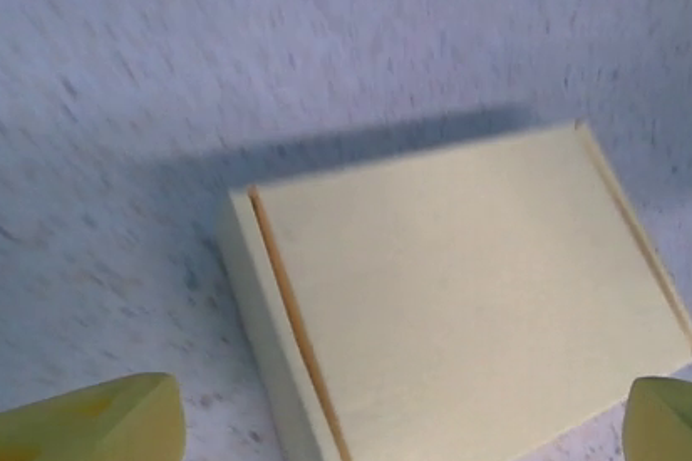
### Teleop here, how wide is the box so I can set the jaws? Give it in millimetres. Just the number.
101

